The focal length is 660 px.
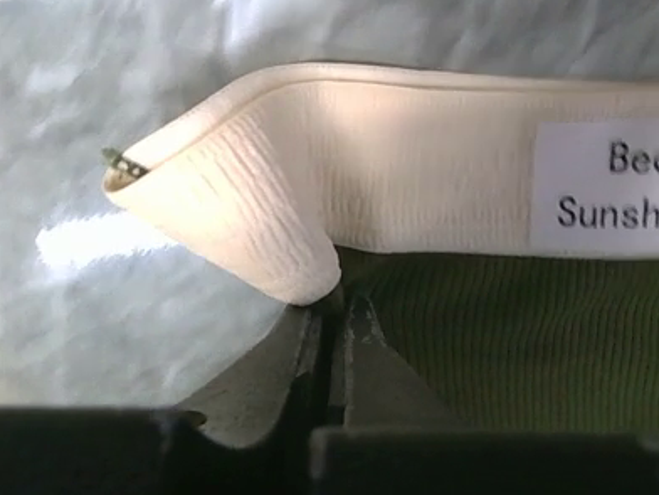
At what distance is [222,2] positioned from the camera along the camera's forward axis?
13.0 cm

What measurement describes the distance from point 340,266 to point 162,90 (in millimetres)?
54

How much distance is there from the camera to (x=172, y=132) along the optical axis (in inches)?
5.28

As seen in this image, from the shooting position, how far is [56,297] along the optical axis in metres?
0.158

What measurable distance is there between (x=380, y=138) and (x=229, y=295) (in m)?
0.051

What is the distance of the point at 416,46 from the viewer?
5.18 inches

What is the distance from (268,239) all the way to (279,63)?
0.036m

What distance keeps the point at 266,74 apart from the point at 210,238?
0.035m

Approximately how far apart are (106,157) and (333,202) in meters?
0.049

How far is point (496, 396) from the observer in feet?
0.521

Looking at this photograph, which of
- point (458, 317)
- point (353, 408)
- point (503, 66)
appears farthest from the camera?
point (458, 317)

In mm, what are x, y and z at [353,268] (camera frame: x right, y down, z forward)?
(6, 5, 151)

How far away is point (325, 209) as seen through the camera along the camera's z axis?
14.3cm

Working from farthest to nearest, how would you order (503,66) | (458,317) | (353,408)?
(458,317) → (503,66) → (353,408)

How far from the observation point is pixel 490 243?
14.6cm

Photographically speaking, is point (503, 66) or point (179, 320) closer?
point (503, 66)

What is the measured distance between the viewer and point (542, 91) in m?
0.132

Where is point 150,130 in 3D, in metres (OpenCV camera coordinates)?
(-0.038, -0.025, 0.141)

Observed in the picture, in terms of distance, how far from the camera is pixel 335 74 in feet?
0.438

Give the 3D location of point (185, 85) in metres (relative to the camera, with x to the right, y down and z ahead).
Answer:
(-0.030, -0.034, 0.137)

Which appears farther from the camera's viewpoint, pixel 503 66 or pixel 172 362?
pixel 172 362

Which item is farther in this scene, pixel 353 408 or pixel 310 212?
pixel 310 212
